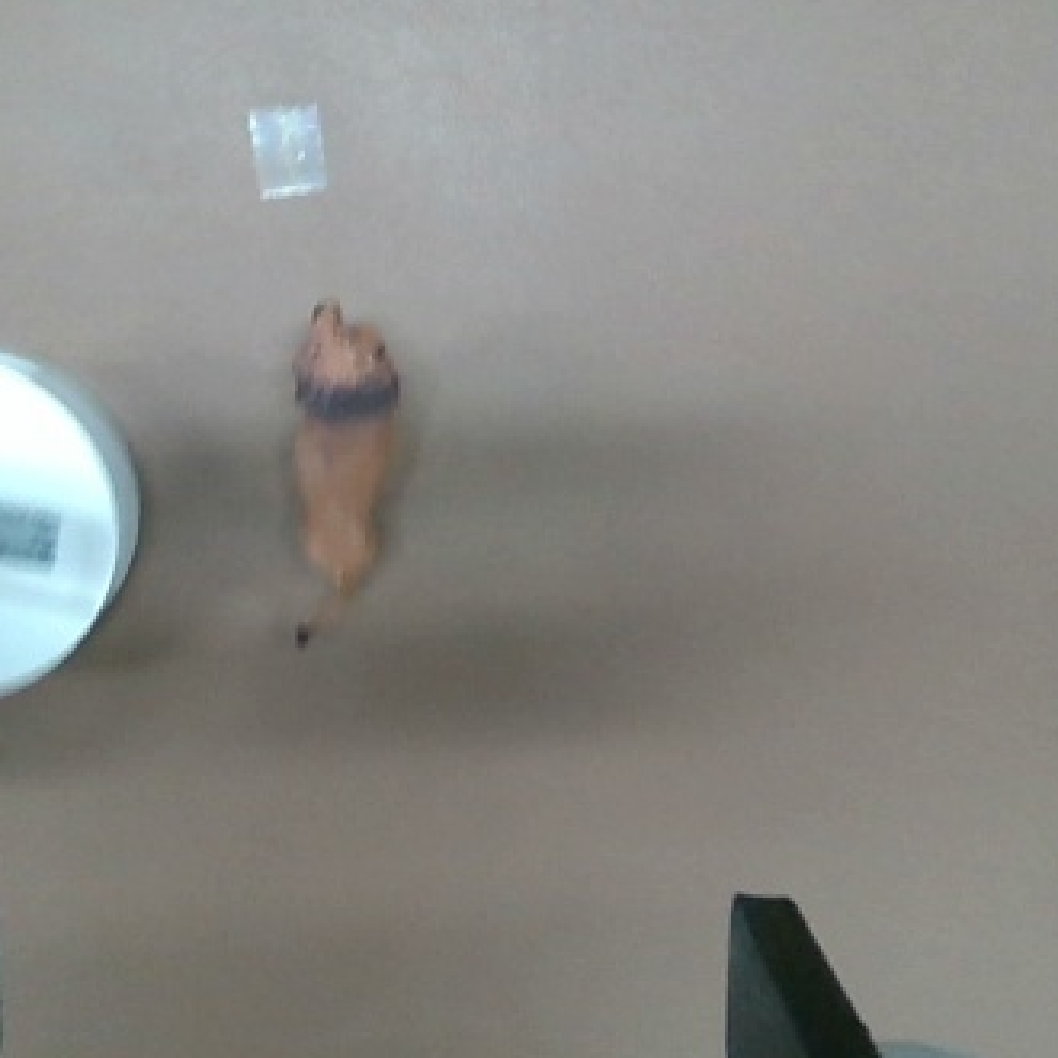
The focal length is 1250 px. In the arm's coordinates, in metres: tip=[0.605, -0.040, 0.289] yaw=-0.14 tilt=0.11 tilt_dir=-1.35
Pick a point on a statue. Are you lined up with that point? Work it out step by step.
Statue: pixel (347, 450)
Spot straight below the gripper: (385, 470)
Offset right in the image ≈ -0.011 m
Offset up in the image ≈ 0.019 m
Image right, in the arm's axes = (cos(yaw), sin(yaw)) = (cos(-0.14), sin(-0.14)) = (0.990, -0.140)
Image up, in the arm's axes = (-sin(yaw), cos(yaw)) = (0.140, 0.990)
Move = offset right × image right + offset up × image up = -0.011 × (0.990, -0.140) + 0.019 × (0.140, 0.990) = (-0.008, 0.020) m
New position = tip + move = (0.605, -0.040) + (-0.008, 0.020) = (0.597, -0.020) m
Length of the move = √((-0.008)² + 0.020²) = 0.022 m
Lined up (within 0.02 m)? 0.022 ≥ 0.02, so no
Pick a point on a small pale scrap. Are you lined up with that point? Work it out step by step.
Small pale scrap: pixel (286, 152)
Spot straight below the gripper: (385, 470)
Offset right in the image ≈ -0.030 m
Offset up in the image ≈ 0.114 m
Image right, in the arm's axes = (cos(yaw), sin(yaw)) = (cos(-0.14), sin(-0.14)) = (0.990, -0.140)
Image up, in the arm's axes = (-sin(yaw), cos(yaw)) = (0.140, 0.990)
Move = offset right × image right + offset up × image up = -0.030 × (0.990, -0.140) + 0.114 × (0.140, 0.990) = (-0.014, 0.117) m
New position = tip + move = (0.605, -0.040) + (-0.014, 0.117) = (0.591, 0.077) m
Length of the move = √((-0.014)² + 0.117²) = 0.118 m
Lined up (within 0.02 m)? 0.118 ≥ 0.02, so no
